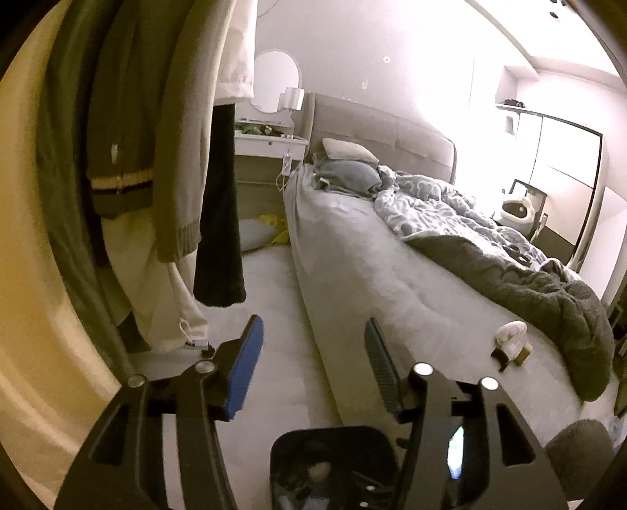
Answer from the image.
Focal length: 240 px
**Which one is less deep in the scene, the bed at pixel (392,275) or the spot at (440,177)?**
the bed at pixel (392,275)

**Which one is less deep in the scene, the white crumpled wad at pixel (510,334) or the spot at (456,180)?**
the white crumpled wad at pixel (510,334)

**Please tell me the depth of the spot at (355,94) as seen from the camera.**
162.3 centimeters

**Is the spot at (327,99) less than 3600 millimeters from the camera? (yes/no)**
yes

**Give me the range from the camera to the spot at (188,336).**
44.3 centimeters

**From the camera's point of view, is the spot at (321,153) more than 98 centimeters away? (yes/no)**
yes

